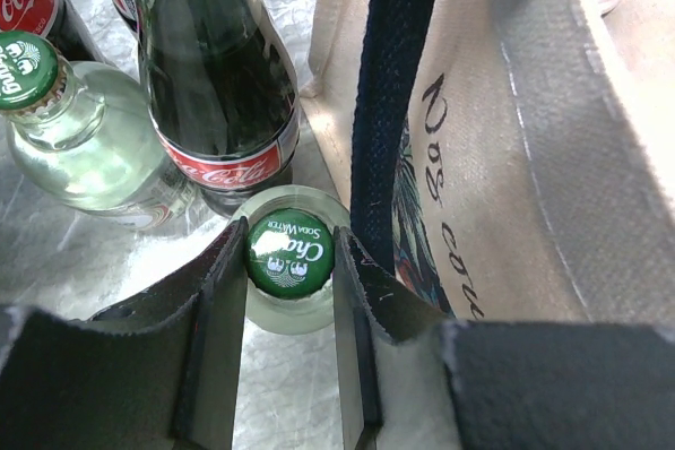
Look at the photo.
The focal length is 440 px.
> If the photo were flipped vertically, which side would the Coke bottle at pixel (216, 70) be on, right or left?
(A) right (B) left
B
> Is it false that the canvas bag at pixel (545, 217) sits left of the photo's centre?
(A) no (B) yes
B
> Hit the Coke bottle at pixel (216, 70) from its left side, as seen in the image: would it move toward the picture's middle?
(A) yes (B) no
A
